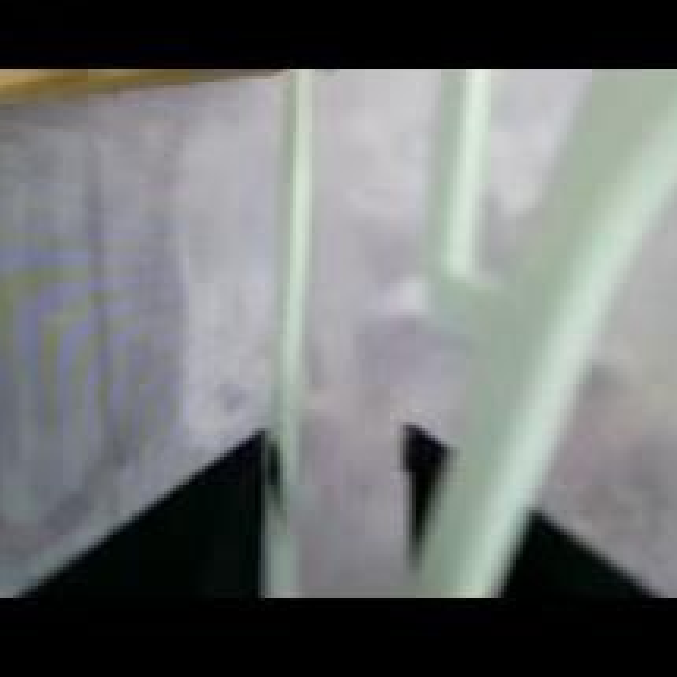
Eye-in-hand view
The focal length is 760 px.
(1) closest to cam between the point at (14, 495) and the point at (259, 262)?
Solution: point at (259, 262)
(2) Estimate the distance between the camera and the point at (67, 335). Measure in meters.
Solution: 0.195
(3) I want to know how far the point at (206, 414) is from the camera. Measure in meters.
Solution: 0.188
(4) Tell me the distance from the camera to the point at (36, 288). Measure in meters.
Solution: 0.195
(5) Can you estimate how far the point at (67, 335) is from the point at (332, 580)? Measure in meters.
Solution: 0.092
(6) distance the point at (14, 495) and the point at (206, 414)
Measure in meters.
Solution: 0.064
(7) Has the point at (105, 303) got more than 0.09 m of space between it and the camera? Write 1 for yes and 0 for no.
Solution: 1
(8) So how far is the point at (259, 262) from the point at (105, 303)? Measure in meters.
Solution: 0.043
